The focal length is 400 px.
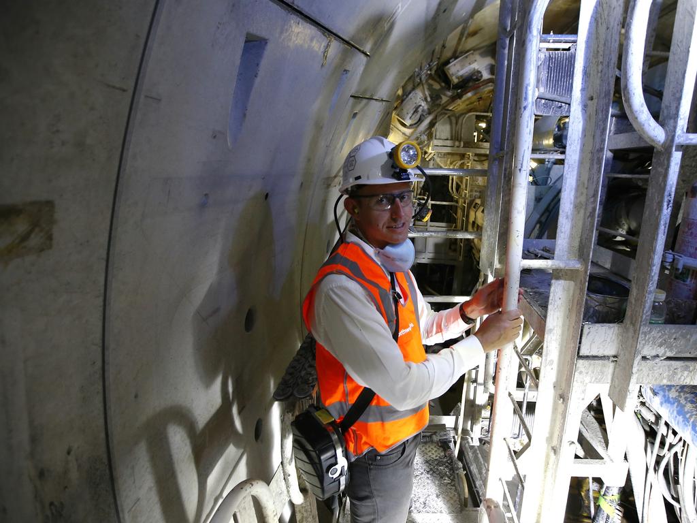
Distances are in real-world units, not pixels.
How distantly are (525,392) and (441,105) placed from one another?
438 centimetres

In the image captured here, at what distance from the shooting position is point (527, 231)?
4.76 meters

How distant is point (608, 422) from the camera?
295 centimetres

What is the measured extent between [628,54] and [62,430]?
2.19 m

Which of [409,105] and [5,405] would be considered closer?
[5,405]

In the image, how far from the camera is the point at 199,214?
1430 millimetres

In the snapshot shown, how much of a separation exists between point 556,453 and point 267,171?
2.10 m

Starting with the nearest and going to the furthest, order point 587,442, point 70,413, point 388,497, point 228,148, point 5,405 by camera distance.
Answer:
point 5,405, point 70,413, point 228,148, point 388,497, point 587,442

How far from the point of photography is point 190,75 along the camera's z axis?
1.13 meters

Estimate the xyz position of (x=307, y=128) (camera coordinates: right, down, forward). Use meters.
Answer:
(-0.23, -0.74, 2.22)

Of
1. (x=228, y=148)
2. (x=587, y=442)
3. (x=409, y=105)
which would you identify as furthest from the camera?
(x=409, y=105)

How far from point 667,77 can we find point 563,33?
3.87 meters

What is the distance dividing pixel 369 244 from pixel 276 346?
1.15m

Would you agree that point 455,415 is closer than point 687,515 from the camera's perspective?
No

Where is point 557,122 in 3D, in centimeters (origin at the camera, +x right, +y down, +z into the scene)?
(196, -130, 374)

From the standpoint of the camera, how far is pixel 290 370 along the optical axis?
216 centimetres

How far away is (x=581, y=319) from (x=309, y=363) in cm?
138

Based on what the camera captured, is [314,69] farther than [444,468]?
No

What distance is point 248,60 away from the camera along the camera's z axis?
1.45 meters

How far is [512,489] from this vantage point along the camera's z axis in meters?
3.91

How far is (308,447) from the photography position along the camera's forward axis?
183 centimetres

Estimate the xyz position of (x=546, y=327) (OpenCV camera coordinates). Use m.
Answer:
(1.02, 0.34, 2.06)

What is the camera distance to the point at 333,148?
293 cm
